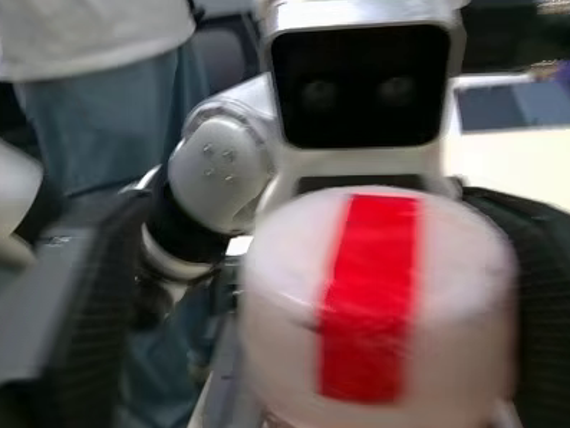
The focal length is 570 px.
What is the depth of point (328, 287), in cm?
7.7
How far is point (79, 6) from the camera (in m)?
0.89
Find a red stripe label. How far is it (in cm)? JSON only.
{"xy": [368, 302], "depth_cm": 7.4}
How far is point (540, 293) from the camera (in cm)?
7.5
